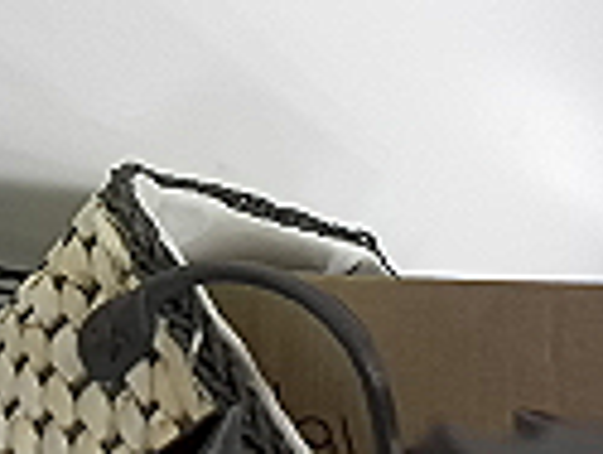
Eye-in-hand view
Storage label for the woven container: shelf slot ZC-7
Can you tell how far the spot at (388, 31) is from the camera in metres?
Close to 0.440 m.
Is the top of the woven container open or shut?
Open.
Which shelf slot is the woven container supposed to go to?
It should go to shelf slot ZC-7.
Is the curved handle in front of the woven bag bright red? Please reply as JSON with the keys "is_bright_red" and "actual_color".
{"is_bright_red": false, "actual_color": "dark grey"}
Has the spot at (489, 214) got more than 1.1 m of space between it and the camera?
no
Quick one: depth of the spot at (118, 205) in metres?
About 0.194 m.
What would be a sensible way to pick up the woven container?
Lift it by its curved handle.
